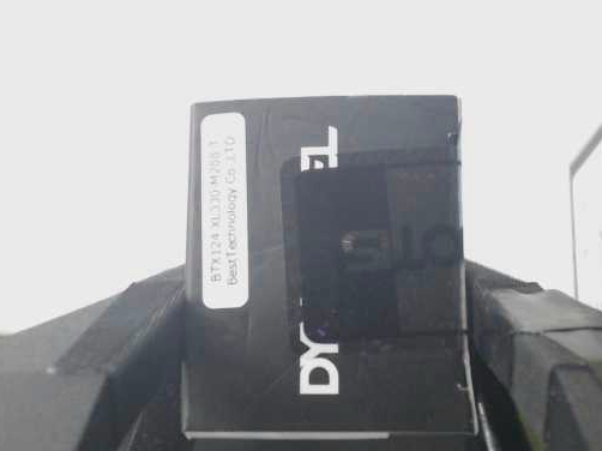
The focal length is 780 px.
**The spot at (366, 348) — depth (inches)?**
Looks like 5.0 in.

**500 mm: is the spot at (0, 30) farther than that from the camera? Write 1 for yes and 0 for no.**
0

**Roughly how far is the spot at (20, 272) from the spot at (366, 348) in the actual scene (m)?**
About 0.123 m, straight-line.

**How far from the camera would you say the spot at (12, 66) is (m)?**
Its depth is about 0.237 m.

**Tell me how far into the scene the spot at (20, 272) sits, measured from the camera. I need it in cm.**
About 21.4 cm from the camera.

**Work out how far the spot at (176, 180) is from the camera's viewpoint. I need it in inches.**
Roughly 8.8 in from the viewpoint.

